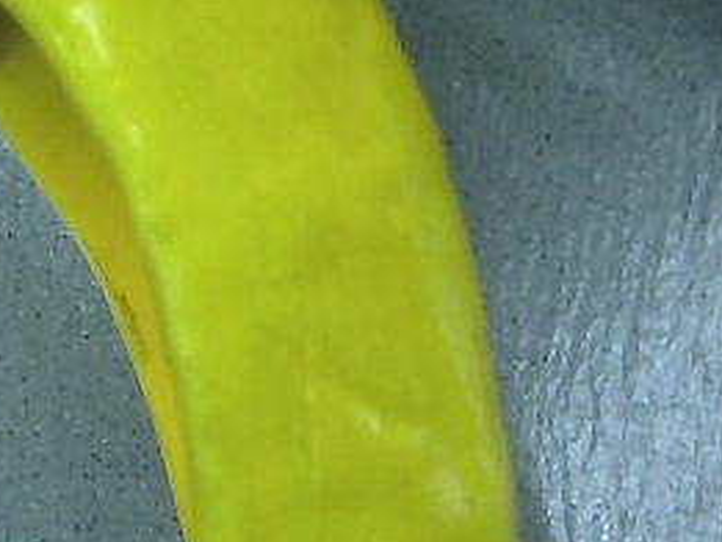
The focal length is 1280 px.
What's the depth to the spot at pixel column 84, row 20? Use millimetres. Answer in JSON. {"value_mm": 115}
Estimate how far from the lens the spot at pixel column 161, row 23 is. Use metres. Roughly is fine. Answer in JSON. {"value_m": 0.11}
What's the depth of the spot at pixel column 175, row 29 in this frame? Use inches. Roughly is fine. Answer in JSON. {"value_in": 5}
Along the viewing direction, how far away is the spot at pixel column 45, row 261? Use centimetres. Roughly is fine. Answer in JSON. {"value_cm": 25}
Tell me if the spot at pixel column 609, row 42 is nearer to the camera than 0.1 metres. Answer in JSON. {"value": false}
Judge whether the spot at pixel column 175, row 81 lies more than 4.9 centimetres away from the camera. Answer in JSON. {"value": true}
